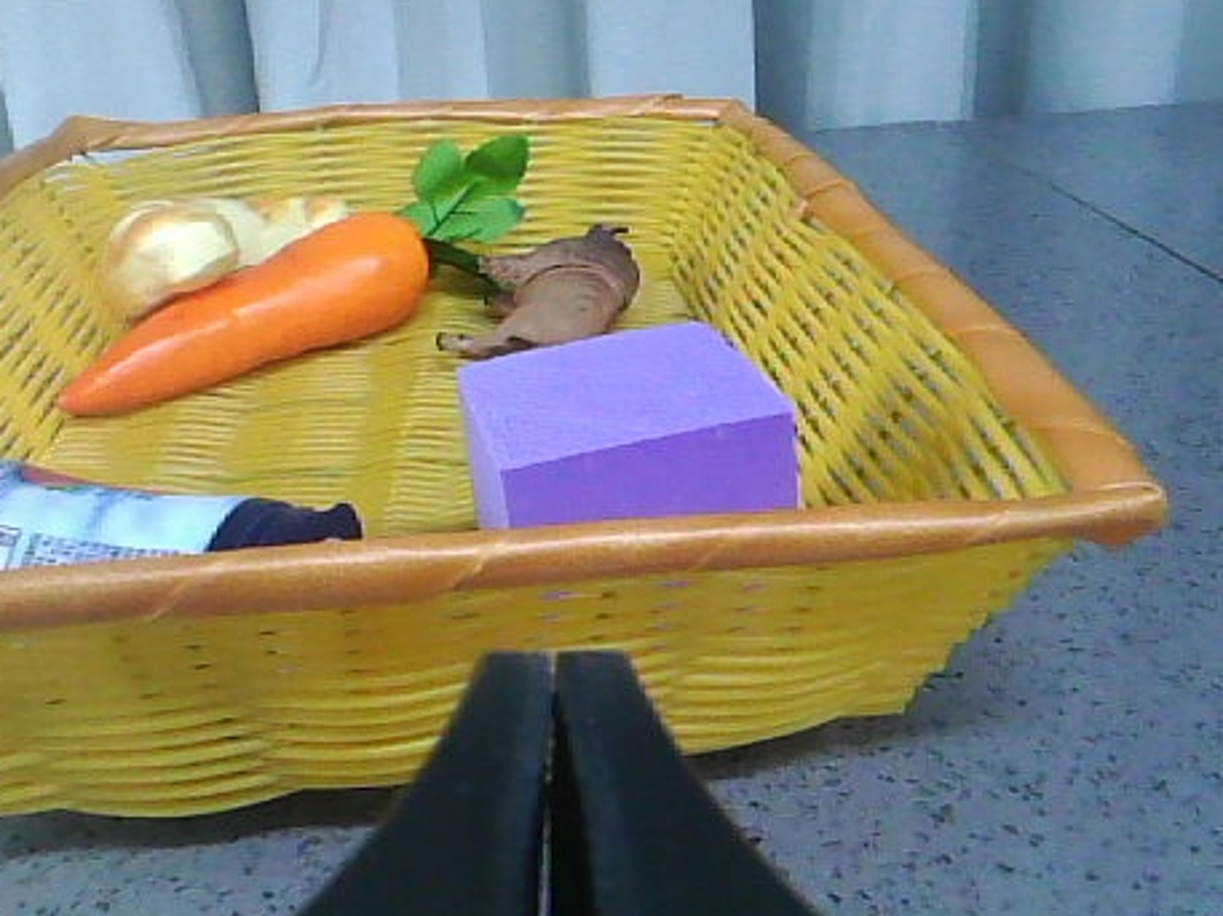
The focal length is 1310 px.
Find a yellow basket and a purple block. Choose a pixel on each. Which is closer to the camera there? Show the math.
Yellow basket: at (375, 622), depth ≈ 21.9 cm
Purple block: at (627, 427), depth ≈ 26.2 cm
Comparison: 21.9 < 26.2
Closer to the camera: yellow basket
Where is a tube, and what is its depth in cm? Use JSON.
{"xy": [108, 523], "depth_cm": 26.4}
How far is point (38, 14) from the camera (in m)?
0.686
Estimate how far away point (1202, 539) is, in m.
0.352
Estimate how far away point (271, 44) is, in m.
0.697
